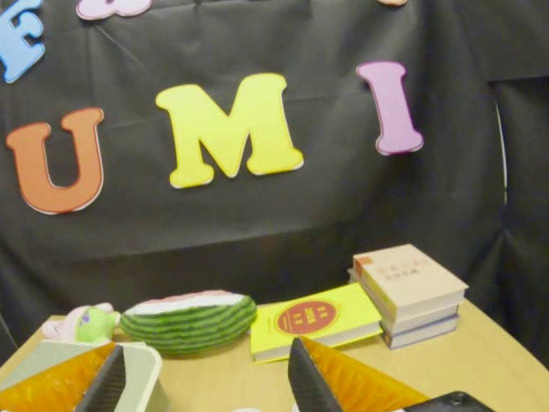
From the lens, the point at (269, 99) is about 838 mm away.
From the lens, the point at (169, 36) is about 759 mm away.
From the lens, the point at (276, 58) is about 825 mm away.
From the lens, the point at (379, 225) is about 932 mm away.
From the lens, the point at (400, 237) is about 950 mm away.
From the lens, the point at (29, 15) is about 640 mm away.
